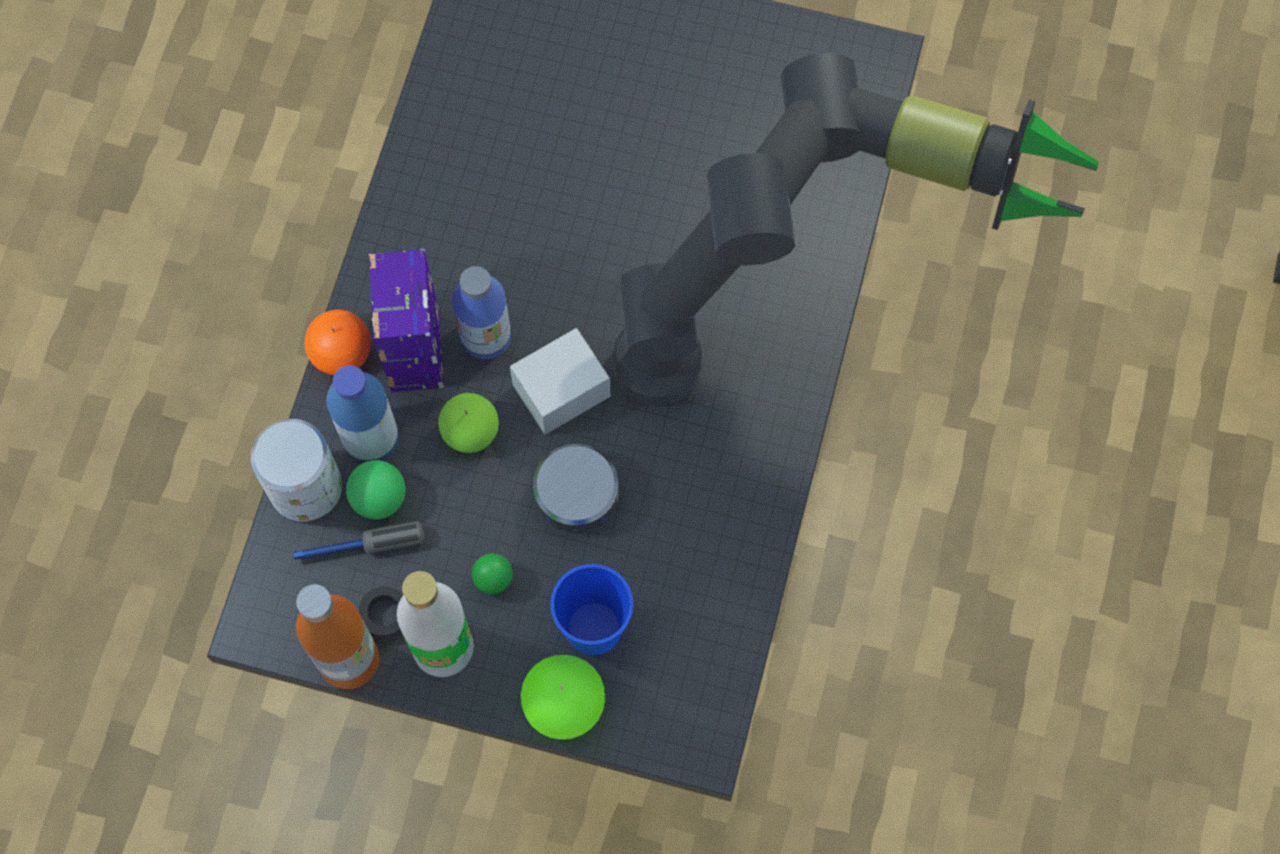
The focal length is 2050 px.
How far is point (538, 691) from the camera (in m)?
1.94
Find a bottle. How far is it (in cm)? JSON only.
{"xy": [335, 638], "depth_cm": 186.2}
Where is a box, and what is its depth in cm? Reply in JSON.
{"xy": [560, 381], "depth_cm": 205.9}
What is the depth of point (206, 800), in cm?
277.7
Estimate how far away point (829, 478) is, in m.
2.93
